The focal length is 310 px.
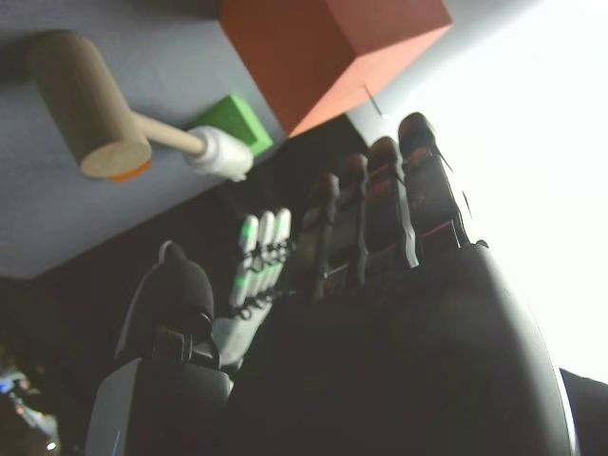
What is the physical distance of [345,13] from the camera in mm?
174

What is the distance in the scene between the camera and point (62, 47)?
172 mm

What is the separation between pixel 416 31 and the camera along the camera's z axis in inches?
7.95

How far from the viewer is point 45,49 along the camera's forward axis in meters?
0.169

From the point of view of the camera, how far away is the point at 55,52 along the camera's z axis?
0.170 metres

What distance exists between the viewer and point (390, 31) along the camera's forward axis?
0.190 metres

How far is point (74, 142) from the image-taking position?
0.558 feet

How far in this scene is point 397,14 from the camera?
0.197 meters
